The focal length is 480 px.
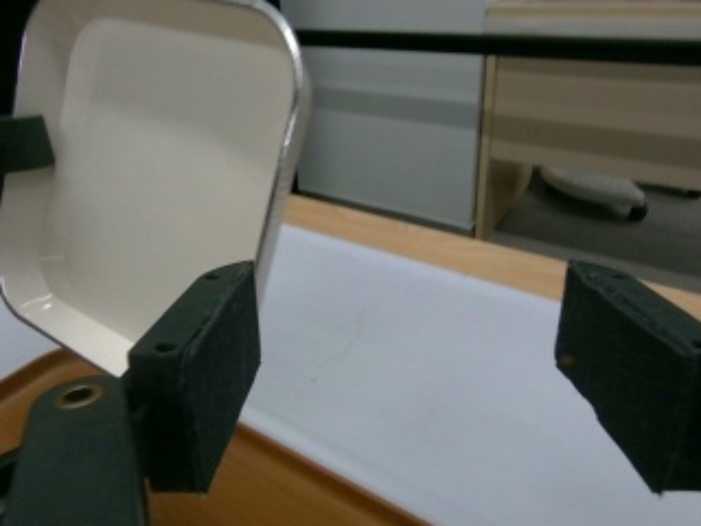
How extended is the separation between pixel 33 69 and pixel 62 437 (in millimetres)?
233

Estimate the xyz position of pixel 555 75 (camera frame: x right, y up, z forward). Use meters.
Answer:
(0.528, 0.483, 1.198)

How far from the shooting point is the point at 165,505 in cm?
25.2

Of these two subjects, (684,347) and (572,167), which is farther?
(572,167)

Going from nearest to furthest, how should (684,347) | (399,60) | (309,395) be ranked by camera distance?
(684,347) → (309,395) → (399,60)

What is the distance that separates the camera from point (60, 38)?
9.00 inches

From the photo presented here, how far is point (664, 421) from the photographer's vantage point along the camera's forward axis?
0.069 meters

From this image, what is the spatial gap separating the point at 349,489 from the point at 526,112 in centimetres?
126.8

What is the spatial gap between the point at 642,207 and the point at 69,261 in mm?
1825

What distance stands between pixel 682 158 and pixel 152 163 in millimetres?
1312

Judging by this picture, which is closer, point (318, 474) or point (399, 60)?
point (318, 474)

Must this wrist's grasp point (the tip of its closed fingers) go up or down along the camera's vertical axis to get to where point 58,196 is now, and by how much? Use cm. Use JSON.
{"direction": "up", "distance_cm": 4.0}

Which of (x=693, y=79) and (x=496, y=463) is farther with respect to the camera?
(x=693, y=79)

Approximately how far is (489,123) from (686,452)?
1.406 metres

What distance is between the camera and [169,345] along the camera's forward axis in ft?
0.225

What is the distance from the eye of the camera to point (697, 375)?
0.210 ft

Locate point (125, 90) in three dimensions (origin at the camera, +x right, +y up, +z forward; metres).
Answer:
(-0.101, 0.078, 0.218)

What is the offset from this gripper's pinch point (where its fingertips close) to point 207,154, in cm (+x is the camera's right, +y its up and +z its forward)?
(-7.2, 5.1, 8.4)

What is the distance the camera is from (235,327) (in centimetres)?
8.6

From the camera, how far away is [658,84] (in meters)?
1.078

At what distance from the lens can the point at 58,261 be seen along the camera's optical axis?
0.245 metres

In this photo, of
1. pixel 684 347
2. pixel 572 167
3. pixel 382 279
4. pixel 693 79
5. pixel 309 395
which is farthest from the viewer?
pixel 572 167

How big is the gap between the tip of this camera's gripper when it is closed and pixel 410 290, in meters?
0.294

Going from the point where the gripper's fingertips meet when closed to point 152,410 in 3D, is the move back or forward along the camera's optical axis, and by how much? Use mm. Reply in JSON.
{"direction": "back", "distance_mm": 45}

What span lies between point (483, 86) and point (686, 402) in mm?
1387

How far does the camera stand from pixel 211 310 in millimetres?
79

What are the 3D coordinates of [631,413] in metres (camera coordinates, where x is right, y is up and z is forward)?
(0.046, -0.025, 0.076)
